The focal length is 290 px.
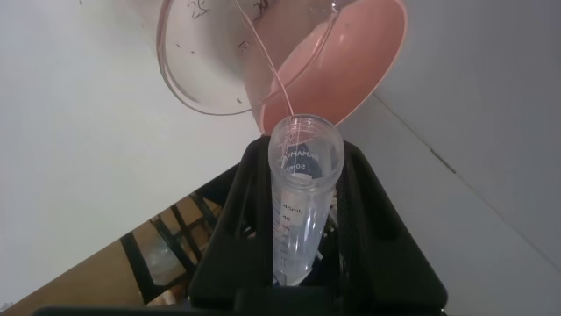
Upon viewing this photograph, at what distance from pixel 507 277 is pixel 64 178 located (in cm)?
54.2

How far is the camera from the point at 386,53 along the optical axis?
0.870ft

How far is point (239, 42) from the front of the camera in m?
0.239

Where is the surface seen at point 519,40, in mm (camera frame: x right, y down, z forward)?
(193, -96, 226)

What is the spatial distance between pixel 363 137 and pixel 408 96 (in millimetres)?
154

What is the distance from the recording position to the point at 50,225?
10.90 inches

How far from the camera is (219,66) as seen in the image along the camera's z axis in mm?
247

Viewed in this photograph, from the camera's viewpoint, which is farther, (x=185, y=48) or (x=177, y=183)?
(x=177, y=183)

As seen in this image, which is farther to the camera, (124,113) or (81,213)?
(81,213)

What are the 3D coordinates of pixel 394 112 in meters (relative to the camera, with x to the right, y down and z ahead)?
(0.175, -0.073, 0.430)

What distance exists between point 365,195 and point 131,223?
0.357 meters

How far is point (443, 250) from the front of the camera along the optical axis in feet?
1.576

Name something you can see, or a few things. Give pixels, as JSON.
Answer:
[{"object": "tube", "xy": [302, 202]}, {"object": "thin red thread", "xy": [272, 68]}]

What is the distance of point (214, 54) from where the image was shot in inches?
9.21

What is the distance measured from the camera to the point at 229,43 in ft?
0.768

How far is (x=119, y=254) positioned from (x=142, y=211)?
588 millimetres

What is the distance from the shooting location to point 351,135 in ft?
1.829

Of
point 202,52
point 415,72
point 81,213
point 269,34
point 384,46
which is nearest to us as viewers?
point 269,34
